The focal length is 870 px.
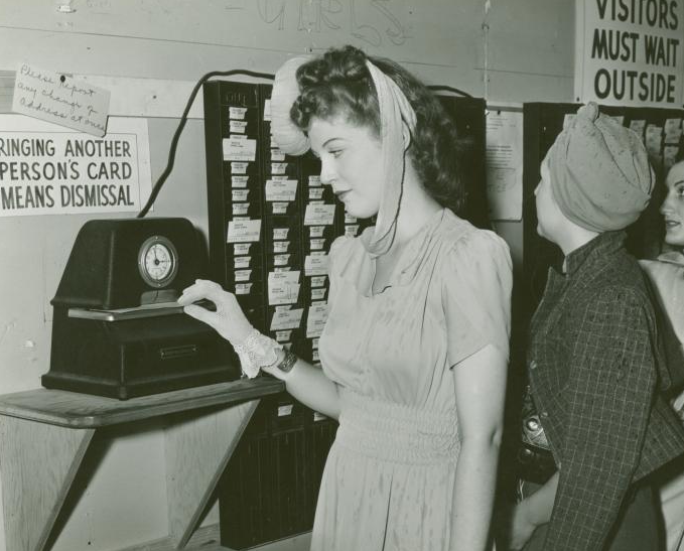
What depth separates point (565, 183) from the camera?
6.15ft

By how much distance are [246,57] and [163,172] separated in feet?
1.42

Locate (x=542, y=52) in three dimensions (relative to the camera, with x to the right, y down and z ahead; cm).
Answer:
(79, -87, 342)

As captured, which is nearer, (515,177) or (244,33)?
(244,33)

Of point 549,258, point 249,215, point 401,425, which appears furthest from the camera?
point 549,258

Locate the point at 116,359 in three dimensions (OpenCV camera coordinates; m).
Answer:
(-0.53, 0.19, 2.04)

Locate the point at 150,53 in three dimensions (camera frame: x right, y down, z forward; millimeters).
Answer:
(-525, -608, 2406)

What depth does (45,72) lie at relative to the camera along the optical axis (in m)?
2.22

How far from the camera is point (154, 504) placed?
253 centimetres

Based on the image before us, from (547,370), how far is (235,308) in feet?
2.44

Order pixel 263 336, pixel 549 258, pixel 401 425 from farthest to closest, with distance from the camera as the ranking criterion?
1. pixel 549 258
2. pixel 263 336
3. pixel 401 425

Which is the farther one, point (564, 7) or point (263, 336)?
point (564, 7)

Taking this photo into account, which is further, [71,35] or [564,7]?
[564,7]

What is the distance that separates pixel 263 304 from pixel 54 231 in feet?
2.07

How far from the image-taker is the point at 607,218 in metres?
1.86

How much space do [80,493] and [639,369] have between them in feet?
5.00

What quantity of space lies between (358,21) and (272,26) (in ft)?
1.08

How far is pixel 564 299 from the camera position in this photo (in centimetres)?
185

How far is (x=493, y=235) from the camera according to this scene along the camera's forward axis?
5.48 feet

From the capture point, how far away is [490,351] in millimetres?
1558

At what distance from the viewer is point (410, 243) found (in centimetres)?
173

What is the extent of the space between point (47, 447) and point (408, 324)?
96 centimetres

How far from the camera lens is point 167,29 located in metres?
2.43
